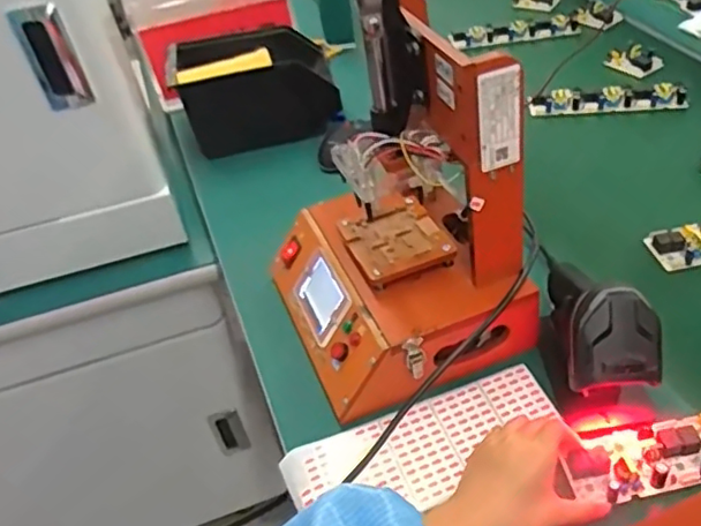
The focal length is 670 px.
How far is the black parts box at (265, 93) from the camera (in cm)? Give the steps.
Opposite edges: (180, 102), (330, 70)
Physical span ≈ 22.9 cm
Apparent span = √((330 - 180)² + (102 - 70)²) = 153 px
Distance = focal length · physical span / apparent span = 670 · 22.9 / 153 = 100.3 cm
